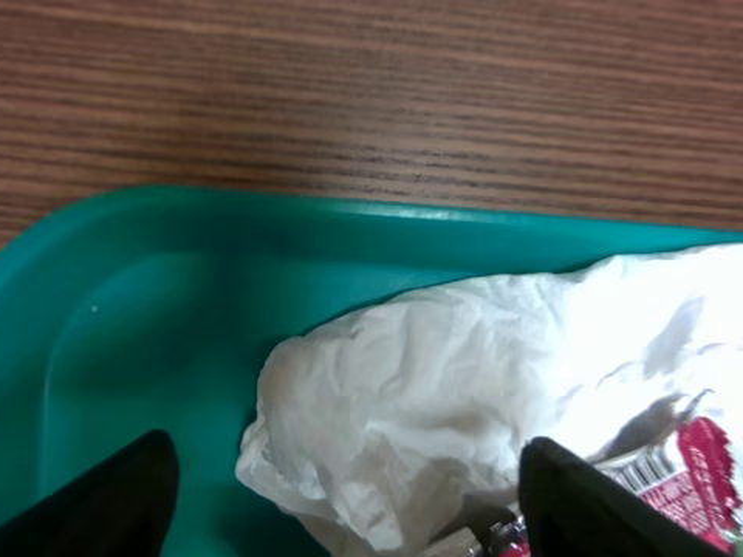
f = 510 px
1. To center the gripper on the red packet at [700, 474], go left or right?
right
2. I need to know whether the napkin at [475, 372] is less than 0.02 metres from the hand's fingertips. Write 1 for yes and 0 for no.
0
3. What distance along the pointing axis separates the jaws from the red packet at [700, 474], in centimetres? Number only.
1.9
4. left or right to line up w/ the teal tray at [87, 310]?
left
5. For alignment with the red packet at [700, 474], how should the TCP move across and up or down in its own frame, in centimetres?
right by 8.7; down by 2.5
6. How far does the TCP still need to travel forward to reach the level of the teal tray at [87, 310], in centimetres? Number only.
3.3
